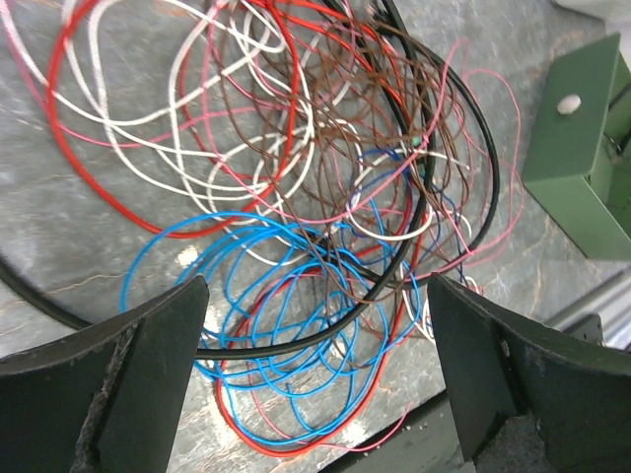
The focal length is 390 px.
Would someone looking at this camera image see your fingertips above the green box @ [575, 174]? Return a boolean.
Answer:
False.
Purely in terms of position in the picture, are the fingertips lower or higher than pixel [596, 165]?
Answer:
In the picture, the fingertips appear lower than pixel [596, 165].
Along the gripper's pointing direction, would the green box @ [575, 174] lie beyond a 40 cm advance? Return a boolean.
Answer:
false
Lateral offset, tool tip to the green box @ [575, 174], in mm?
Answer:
243 mm right, roughly.
